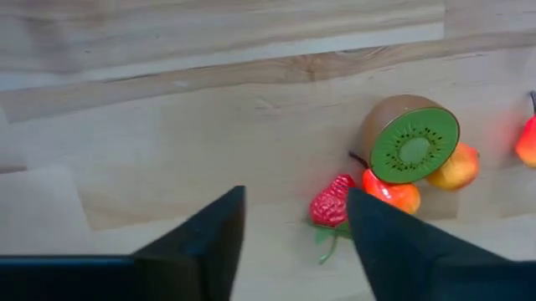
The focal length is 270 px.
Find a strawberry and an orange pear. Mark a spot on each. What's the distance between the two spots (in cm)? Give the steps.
Strawberry: at (332, 203), depth ≈ 15.5 cm
Orange pear: at (393, 192), depth ≈ 15.7 cm
Gap in the image plane ≈ 3.6 cm
Depth gap = 15.7 - 15.5 = 0.2 cm
Straight-line distance = √(gap in the image plane² + depth gap²) = √(3.6² + 0.2²) = 3.6 cm
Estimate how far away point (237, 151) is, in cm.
16.3
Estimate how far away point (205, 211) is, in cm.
7.9
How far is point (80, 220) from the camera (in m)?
0.163
